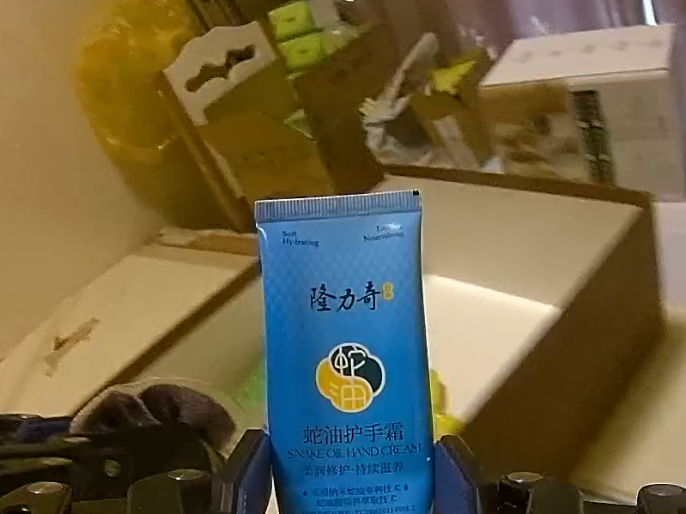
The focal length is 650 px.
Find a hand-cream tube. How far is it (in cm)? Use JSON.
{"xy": [347, 373], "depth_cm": 13.4}
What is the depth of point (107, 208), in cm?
166.5
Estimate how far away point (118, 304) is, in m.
1.50
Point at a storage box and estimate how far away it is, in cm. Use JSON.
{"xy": [585, 105], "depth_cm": 52.5}
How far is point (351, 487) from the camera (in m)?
0.13
